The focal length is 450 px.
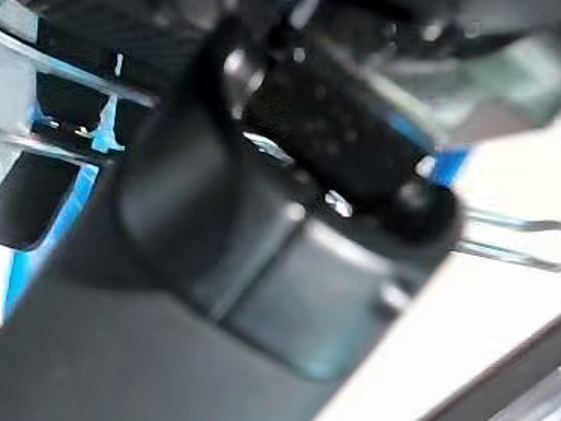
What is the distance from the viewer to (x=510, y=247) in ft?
3.205

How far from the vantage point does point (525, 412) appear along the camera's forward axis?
0.991 meters

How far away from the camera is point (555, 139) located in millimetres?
913

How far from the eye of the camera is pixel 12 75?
0.487 metres

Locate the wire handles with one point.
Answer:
(549, 227)
